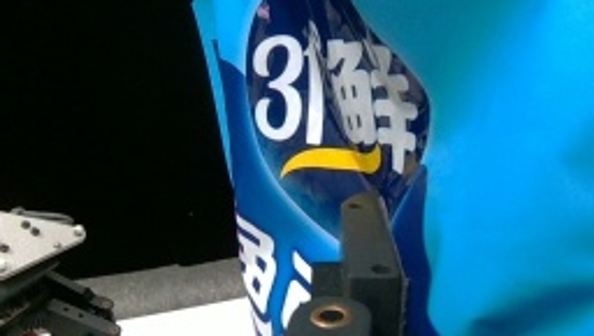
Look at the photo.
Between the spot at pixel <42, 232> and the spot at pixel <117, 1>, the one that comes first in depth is the spot at pixel <42, 232>.
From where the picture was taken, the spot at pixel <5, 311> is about 31 centimeters away.
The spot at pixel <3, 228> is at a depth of 31 centimeters.
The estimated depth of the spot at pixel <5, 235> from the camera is 31 centimeters.
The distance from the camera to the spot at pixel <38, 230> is 32 centimeters.
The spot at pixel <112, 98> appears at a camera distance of 77 centimeters.
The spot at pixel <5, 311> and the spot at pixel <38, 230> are 5 centimeters apart.
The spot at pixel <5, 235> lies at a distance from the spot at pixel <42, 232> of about 2 centimeters.
